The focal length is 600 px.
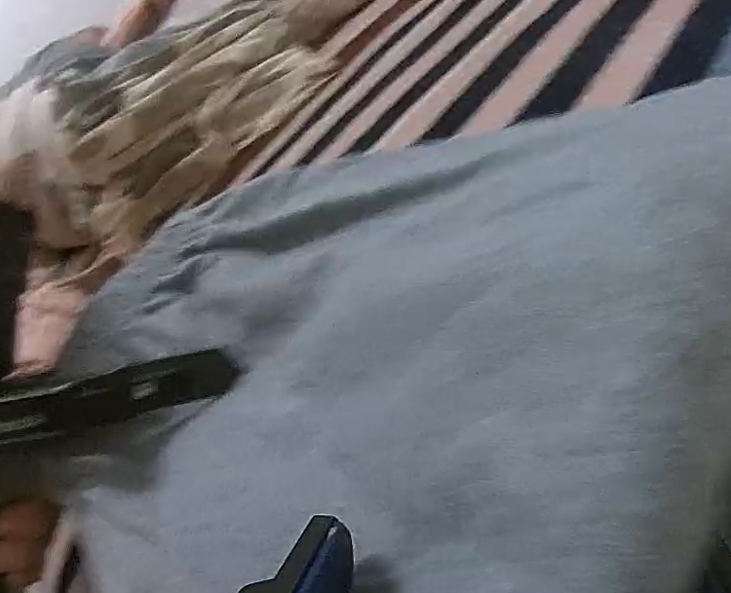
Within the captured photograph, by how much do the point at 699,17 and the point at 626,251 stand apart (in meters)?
0.212

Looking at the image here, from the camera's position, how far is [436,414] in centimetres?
13.4

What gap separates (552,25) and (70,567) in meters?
0.425

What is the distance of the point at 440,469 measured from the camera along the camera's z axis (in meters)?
0.123

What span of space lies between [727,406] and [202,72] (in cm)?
60.9

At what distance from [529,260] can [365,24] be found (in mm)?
630

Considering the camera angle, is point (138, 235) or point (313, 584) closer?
point (313, 584)

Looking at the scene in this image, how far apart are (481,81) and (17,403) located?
293mm

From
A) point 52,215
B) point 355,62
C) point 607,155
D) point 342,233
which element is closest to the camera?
point 607,155

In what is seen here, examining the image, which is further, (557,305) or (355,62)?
(355,62)

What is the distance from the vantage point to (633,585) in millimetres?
77

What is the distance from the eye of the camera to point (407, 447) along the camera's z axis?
5.29 inches

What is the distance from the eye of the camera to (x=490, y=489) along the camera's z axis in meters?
0.109

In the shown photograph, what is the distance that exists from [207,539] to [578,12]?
357mm

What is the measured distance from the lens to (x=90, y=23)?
2.232 m

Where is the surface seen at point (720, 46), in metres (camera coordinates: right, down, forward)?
(0.150, -0.119, 0.217)

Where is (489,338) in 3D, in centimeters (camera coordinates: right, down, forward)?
(2.9, 1.0, 13.7)

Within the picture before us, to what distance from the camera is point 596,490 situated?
91mm

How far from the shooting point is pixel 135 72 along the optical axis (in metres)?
0.570

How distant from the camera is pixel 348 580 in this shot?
108mm

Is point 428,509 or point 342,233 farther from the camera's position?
point 342,233

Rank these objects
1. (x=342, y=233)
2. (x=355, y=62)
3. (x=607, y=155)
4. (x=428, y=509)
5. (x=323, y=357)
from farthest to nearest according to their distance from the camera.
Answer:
1. (x=355, y=62)
2. (x=342, y=233)
3. (x=323, y=357)
4. (x=607, y=155)
5. (x=428, y=509)

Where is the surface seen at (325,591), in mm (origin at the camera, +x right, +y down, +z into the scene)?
(-9, 51, 96)
